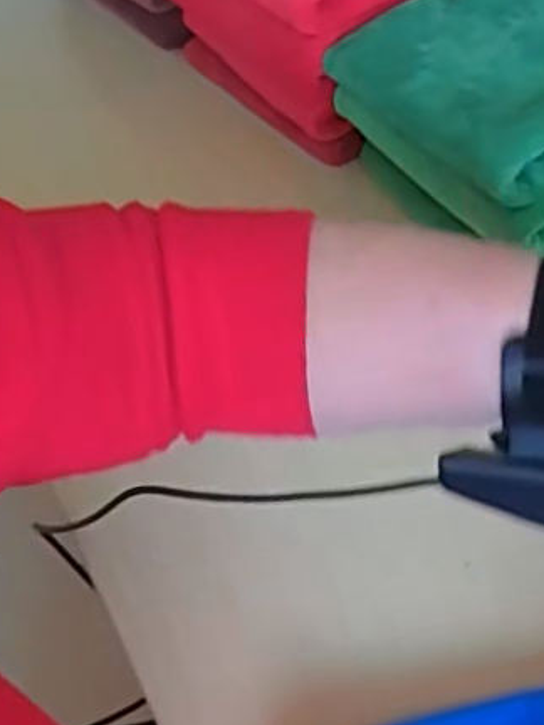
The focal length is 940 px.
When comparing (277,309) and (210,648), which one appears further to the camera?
(210,648)

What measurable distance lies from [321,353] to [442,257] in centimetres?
4.9

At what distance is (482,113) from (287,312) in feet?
0.629

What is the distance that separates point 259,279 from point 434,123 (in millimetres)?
178

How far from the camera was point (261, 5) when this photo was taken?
52.6cm

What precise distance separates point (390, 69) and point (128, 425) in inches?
10.21

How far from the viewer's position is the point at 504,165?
0.409 m

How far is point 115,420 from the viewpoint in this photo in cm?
30.1

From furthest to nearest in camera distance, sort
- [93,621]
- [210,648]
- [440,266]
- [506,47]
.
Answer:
[93,621]
[506,47]
[210,648]
[440,266]

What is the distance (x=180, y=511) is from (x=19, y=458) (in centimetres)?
14.8

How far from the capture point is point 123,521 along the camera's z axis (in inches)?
16.79

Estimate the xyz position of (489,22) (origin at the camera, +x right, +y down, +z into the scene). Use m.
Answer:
(0.115, -0.181, 0.489)

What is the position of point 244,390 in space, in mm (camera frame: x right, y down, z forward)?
(-9, 9, 308)

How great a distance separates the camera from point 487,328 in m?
0.283

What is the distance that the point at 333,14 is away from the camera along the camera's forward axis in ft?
1.691

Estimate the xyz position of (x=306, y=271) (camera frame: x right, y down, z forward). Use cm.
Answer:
(1.1, -2.9, 29.7)

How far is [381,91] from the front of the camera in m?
0.469

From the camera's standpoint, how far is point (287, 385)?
1.006ft

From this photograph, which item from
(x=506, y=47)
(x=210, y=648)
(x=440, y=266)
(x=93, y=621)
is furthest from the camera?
(x=93, y=621)

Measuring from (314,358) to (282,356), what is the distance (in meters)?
0.010

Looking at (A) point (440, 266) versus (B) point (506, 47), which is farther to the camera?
(B) point (506, 47)

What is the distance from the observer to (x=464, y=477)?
0.327 metres

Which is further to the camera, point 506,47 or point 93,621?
point 93,621
